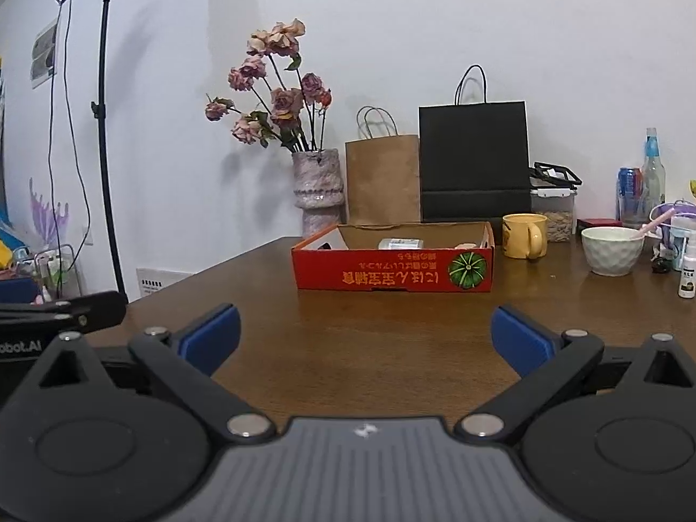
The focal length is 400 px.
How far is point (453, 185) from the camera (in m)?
0.91
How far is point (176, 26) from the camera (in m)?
1.23
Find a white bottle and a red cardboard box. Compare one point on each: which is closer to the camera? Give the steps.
White bottle: pixel (692, 247), depth: about 43.3 cm
Red cardboard box: pixel (344, 256), depth: about 63.4 cm
Depths: 43.3 < 63.4
Answer: white bottle
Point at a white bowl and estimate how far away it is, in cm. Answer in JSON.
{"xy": [612, 249], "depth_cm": 56.3}
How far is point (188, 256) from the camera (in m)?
1.35
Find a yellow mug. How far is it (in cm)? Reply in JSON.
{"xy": [525, 235], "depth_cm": 73.8}
